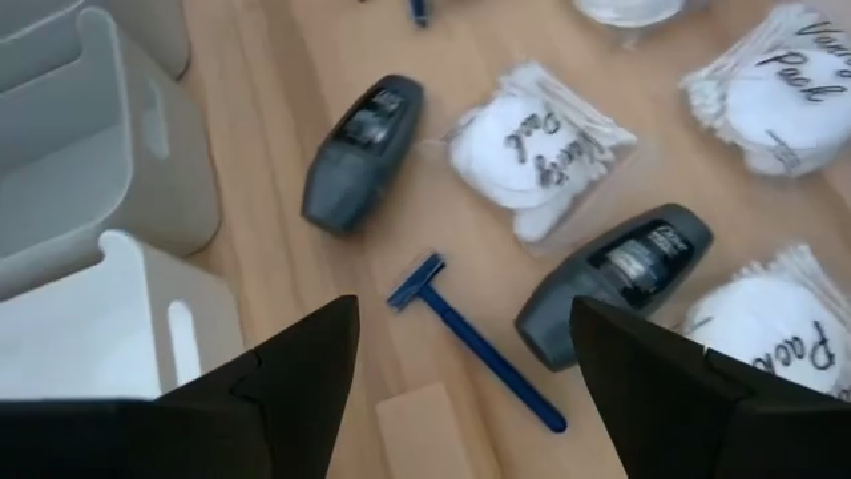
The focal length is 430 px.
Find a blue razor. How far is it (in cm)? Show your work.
Pixel: (418, 288)
Endpoints: (410, 276), (564, 430)
Span in pixels = sqrt((564 - 410)^2 + (430 - 276)^2) = 218 px
True span: about 11.4 cm
Depth = focal length * true span / span in pixels = 430 * 11.4 / 218 = 22.5 cm
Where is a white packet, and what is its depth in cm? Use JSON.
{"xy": [769, 93], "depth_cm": 22.0}
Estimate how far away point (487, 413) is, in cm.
23.0
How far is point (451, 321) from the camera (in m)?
0.234
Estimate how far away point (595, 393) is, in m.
0.094
